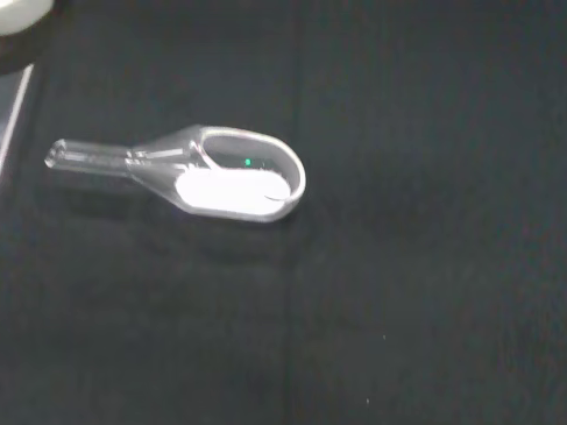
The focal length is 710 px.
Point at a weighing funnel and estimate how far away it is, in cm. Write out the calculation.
Position in the image: (199, 182)
Opposite edges: (50, 148), (305, 184)
Size in the image = sqrt((305 - 50)^2 + (184 - 148)^2) = 258 px
Physical size: about 11.3 cm
Distance from the camera = focal length * physical size / size in the image = 710 * 11.3 / 258 = 31.1 cm
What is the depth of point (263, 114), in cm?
33.2
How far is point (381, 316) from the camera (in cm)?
27.9
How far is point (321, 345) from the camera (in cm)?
27.1
